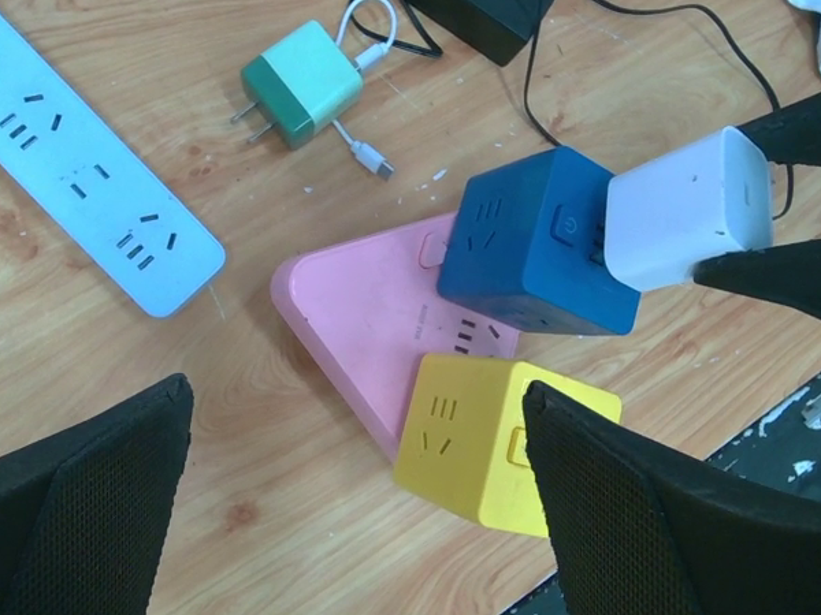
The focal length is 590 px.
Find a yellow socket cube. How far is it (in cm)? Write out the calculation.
Location: (460, 463)
Endpoints: (473, 521), (530, 363)
Span in the image = sqrt((530 - 473)^2 + (521 - 363)^2) = 168 px
Actual span ≈ 5.7 cm
Depth = focal length * actual span / span in the image = 590 * 5.7 / 168 = 20.0 cm
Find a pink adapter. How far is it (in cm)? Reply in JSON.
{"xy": [368, 316], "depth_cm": 25.4}
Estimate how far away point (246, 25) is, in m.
0.298
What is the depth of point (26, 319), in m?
0.268
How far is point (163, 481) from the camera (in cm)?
12.8
